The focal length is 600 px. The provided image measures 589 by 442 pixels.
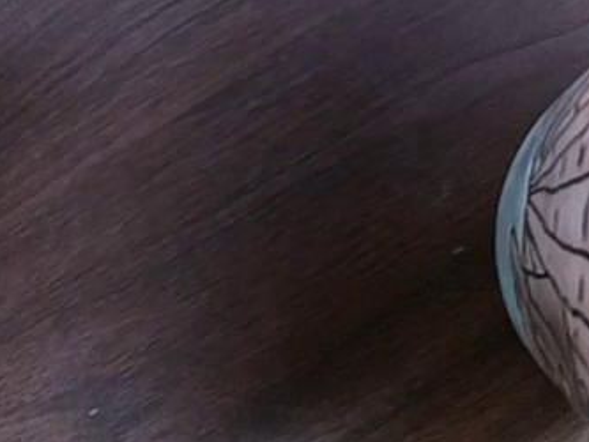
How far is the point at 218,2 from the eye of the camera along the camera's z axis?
0.124m

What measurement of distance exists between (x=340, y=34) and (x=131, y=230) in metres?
0.061

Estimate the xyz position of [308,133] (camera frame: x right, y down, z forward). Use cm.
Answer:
(0.3, -1.8, 12.2)

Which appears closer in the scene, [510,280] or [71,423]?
[510,280]

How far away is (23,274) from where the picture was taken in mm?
130

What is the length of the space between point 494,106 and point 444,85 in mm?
11

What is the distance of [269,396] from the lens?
0.123m

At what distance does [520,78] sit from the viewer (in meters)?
0.116

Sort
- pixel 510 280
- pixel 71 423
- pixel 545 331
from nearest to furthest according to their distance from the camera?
pixel 545 331, pixel 510 280, pixel 71 423

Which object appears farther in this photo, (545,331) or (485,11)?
(485,11)

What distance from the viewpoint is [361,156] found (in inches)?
4.74

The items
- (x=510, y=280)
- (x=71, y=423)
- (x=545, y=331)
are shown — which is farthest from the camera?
(x=71, y=423)

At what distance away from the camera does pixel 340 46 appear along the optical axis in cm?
12.1

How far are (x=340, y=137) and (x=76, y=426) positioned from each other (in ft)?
0.292

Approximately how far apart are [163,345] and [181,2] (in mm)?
74

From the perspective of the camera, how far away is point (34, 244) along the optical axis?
0.129 metres

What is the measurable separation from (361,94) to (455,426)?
0.237 feet

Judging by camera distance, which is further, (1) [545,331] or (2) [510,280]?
(2) [510,280]

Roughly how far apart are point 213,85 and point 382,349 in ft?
0.213

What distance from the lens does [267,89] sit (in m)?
0.123

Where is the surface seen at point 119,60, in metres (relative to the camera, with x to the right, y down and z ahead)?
(-0.040, -0.035, 0.127)

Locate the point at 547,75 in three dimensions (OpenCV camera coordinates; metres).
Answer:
(0.053, -0.030, 0.116)

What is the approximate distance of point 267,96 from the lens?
123mm
